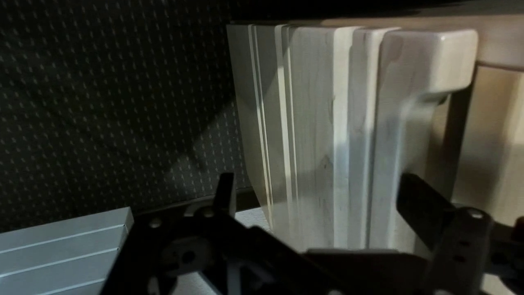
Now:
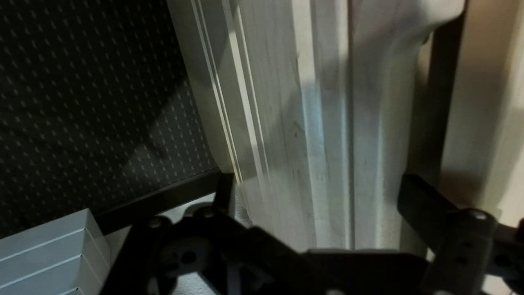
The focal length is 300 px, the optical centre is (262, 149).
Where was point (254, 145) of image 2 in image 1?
[287, 172]
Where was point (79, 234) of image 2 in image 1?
[118, 229]
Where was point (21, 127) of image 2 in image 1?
[86, 126]
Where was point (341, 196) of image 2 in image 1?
[359, 228]
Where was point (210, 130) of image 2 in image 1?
[249, 151]
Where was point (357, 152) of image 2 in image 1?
[376, 189]
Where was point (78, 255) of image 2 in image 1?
[115, 248]
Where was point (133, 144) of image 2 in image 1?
[177, 154]
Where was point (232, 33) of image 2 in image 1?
[281, 69]
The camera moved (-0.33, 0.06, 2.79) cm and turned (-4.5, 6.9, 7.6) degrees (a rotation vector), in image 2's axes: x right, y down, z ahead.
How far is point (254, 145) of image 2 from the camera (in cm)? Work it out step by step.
Match in image 1: (287, 172)
Lens distortion: small
With the camera's turn undone = (287, 172) rotated by (4.5, -6.9, -7.6) degrees = (252, 147)
Shift in x = 252 - 254 = -2 px, too small to triangulate
Estimated depth: about 36.0 cm
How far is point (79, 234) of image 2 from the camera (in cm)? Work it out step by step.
Match in image 1: (118, 229)
Lens distortion: small
With the camera's turn undone = (118, 229) rotated by (4.5, -6.9, -7.6) degrees = (86, 230)
Shift in x = 86 - 79 = 7 px, too small to triangulate
Estimated depth: about 57.3 cm
